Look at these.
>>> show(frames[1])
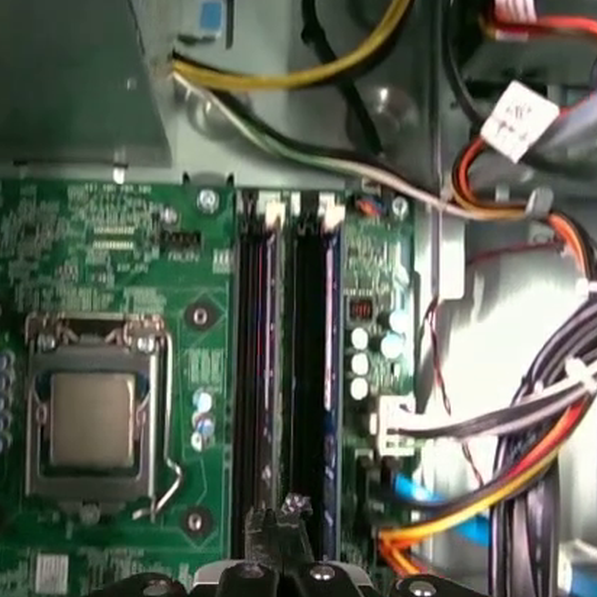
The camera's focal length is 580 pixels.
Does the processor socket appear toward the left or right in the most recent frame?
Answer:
left
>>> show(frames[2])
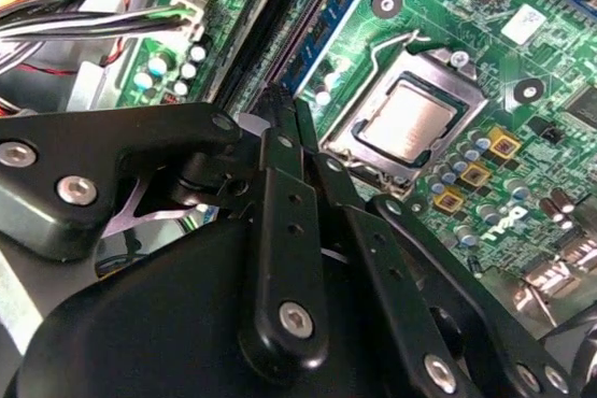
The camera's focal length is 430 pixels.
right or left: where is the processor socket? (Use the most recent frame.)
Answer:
right
